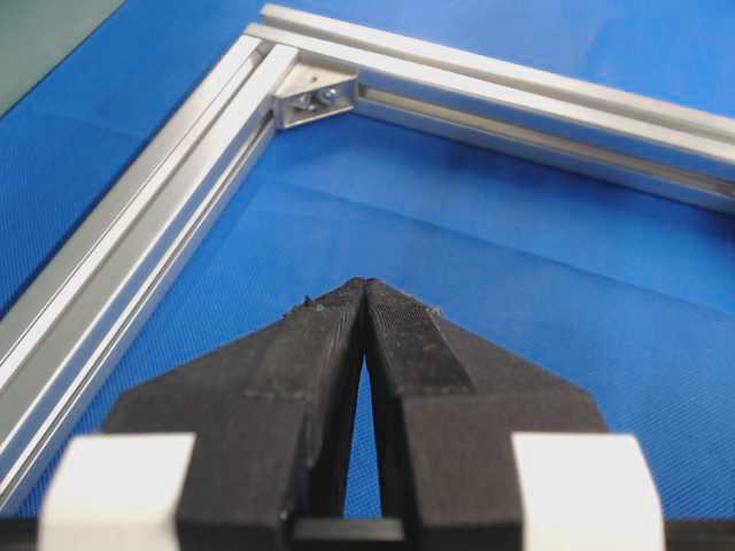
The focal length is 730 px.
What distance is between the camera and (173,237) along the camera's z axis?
0.894 feet

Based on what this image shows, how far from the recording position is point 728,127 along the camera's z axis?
290 millimetres

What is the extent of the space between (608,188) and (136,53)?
23.5cm

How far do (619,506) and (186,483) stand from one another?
3.7 centimetres

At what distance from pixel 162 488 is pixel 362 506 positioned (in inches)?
6.65

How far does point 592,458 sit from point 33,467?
0.673 feet

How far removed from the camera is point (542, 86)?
0.309 m

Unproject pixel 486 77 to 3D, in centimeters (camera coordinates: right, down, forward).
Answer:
(5.7, -8.4, 31.7)

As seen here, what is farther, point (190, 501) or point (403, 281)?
point (403, 281)

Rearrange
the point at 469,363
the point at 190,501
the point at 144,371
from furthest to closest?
the point at 144,371 > the point at 469,363 > the point at 190,501

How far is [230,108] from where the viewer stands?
1.007 ft

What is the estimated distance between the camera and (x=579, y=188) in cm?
31.1

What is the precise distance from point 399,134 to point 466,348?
0.814 feet

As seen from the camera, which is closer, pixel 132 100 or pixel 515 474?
pixel 515 474

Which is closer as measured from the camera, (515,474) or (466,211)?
(515,474)

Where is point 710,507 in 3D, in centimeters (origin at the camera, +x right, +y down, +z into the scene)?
(11.1, 7.4, 22.6)

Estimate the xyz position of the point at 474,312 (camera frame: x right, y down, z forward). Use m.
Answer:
(0.044, 0.016, 0.270)

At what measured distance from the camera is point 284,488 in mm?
63

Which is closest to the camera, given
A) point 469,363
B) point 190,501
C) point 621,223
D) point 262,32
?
point 190,501

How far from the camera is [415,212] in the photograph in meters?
0.301

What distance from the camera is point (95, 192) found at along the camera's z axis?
0.303 metres

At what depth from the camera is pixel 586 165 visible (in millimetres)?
308

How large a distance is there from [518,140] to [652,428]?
13.2 cm
